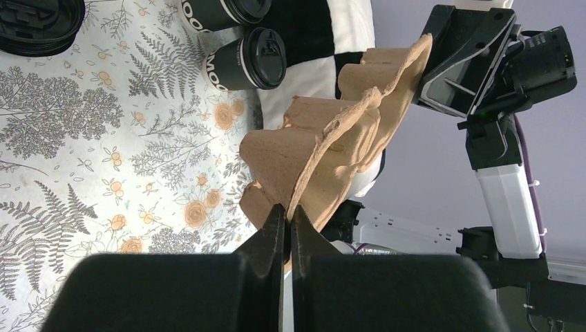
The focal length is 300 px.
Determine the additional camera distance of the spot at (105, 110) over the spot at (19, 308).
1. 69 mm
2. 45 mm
1
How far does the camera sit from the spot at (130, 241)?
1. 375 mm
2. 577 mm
1
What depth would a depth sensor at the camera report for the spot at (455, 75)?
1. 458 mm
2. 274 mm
2
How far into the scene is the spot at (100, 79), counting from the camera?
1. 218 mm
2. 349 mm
2
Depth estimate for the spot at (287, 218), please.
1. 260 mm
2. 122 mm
2
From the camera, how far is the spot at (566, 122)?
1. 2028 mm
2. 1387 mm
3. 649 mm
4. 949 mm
3
